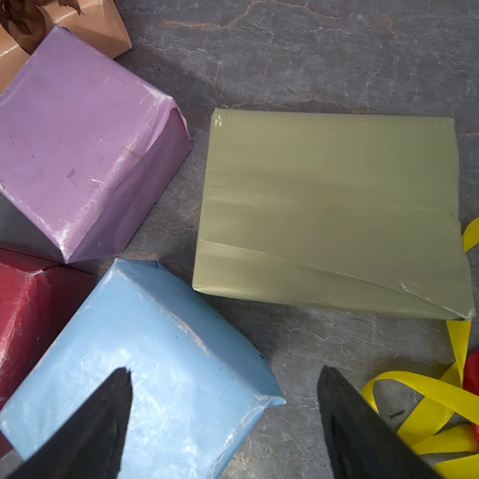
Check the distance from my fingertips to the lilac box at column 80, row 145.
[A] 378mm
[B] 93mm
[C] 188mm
[C] 188mm
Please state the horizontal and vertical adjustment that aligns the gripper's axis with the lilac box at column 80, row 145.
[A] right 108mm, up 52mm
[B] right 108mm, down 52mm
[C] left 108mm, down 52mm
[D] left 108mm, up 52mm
[D] left 108mm, up 52mm
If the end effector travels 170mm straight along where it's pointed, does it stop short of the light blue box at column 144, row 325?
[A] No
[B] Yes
[A] No
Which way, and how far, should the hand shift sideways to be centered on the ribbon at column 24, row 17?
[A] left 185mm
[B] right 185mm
[A] left 185mm
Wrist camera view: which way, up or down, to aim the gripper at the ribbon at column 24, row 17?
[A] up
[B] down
[A] up
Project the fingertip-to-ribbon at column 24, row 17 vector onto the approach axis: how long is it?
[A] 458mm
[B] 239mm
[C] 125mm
[B] 239mm
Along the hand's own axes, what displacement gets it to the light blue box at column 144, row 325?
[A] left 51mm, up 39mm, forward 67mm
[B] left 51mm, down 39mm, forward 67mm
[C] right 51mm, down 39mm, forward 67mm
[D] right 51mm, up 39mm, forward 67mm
[B] left 51mm, down 39mm, forward 67mm
